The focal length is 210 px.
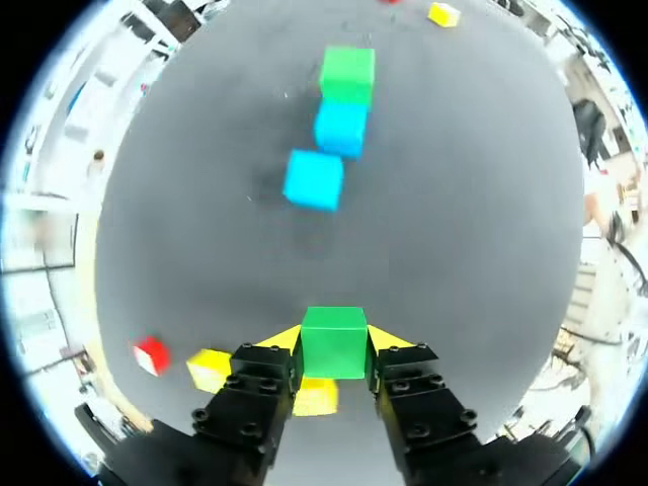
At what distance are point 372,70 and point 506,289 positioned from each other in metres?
0.201

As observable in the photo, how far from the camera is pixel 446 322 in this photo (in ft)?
0.487

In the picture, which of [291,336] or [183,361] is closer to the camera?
[291,336]

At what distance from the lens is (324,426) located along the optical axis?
159 millimetres

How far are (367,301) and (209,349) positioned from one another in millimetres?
157

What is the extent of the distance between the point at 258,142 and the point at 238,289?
0.404 feet

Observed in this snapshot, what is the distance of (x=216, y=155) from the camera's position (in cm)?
15.8

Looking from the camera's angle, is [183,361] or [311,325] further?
[183,361]

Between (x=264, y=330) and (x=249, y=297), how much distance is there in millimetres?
30

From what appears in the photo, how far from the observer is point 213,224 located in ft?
0.525

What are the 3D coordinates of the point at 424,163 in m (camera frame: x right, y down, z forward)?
(0.071, -0.065, 0.146)

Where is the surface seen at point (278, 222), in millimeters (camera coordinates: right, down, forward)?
(-41, -19, 156)

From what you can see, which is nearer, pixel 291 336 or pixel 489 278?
pixel 291 336

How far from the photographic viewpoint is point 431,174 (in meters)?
0.146

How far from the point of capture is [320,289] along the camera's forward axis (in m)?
0.155

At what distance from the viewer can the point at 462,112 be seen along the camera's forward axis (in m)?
0.142

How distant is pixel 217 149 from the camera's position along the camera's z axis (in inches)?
6.23

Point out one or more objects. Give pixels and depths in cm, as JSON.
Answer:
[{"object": "small green cube", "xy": [334, 342], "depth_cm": 9.3}]
